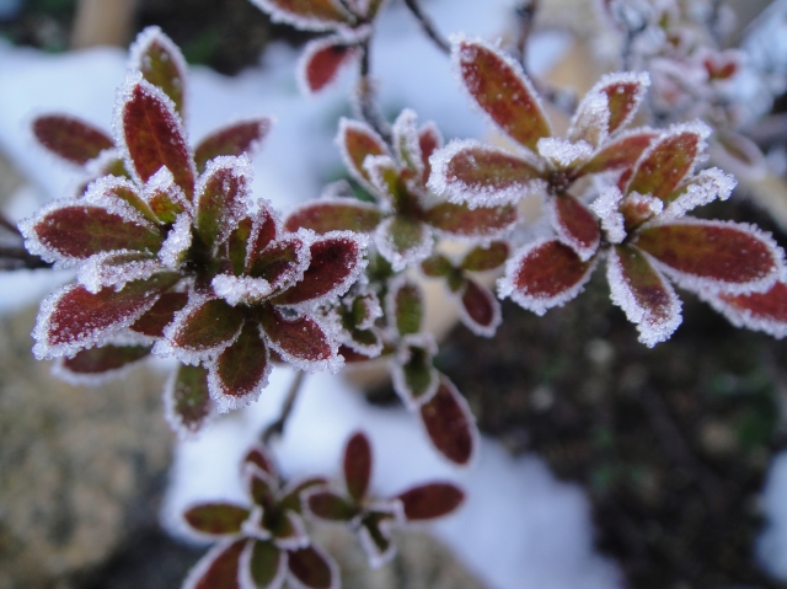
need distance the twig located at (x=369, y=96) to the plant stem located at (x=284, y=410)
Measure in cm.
6.7
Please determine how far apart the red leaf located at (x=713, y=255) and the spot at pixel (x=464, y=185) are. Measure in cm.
4.0
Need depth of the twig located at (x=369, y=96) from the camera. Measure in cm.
17.3
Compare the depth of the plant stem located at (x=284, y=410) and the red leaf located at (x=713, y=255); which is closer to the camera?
red leaf
